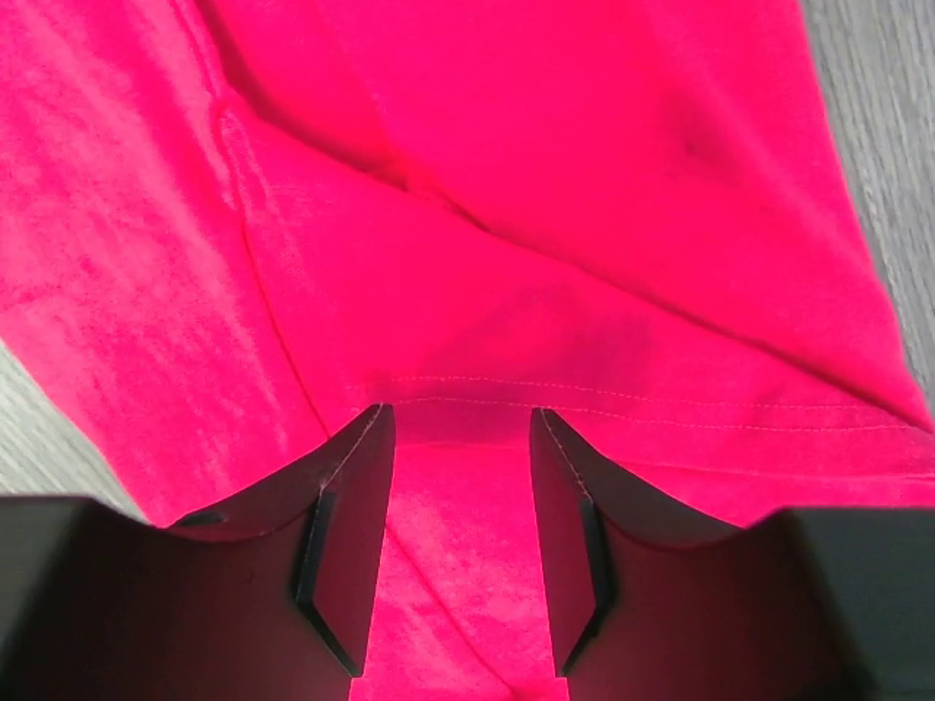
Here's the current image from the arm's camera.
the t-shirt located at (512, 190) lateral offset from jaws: 14 millimeters to the right.
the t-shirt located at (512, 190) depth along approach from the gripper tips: 46 millimeters.
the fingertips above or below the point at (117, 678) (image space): Above.
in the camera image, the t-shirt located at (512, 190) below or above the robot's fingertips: Above.
